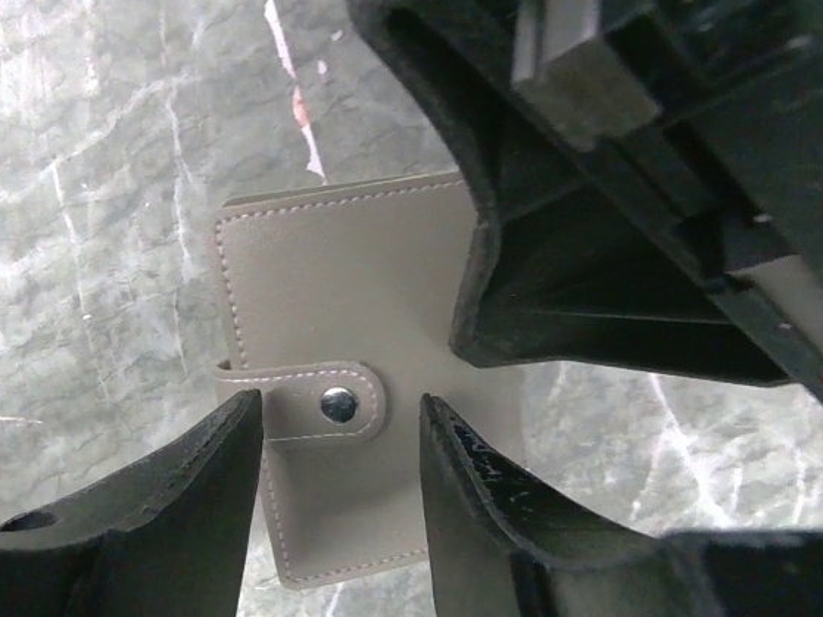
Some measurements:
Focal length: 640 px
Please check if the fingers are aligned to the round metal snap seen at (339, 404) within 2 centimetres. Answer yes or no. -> yes
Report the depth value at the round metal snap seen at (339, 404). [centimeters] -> 16.1 centimetres
